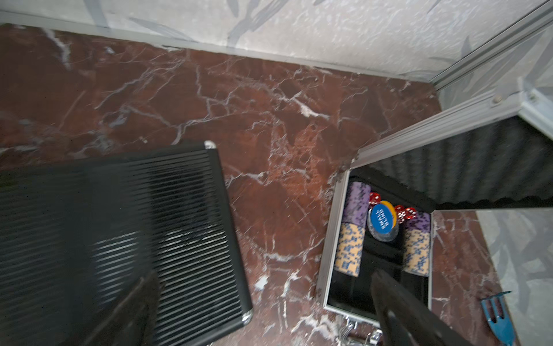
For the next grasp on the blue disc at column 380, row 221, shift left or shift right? Hmm, right.
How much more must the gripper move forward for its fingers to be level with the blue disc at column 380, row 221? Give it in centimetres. Close to 20.7 centimetres.
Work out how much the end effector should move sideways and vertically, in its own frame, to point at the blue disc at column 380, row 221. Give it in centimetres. Move the gripper 18.7 centimetres right and 13.9 centimetres down.
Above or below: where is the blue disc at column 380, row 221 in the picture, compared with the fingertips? The blue disc at column 380, row 221 appears above the fingertips in the picture.
